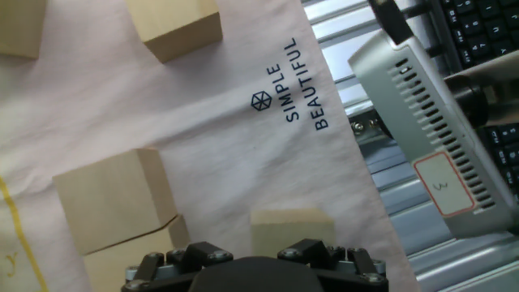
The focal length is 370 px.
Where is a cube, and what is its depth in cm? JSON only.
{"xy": [281, 227], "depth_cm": 25.7}
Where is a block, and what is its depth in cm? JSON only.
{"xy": [177, 24], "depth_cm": 25.9}
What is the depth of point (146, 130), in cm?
31.3
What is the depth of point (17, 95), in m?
0.309
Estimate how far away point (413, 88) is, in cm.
13.3
